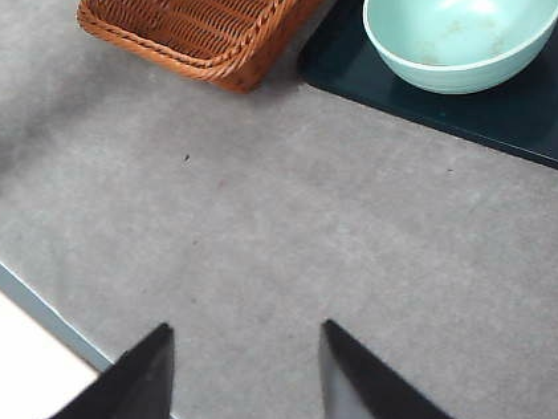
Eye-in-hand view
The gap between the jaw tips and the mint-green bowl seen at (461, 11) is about 0.38 m.
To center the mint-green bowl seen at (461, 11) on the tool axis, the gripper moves 0.15 m right and 0.04 m up.
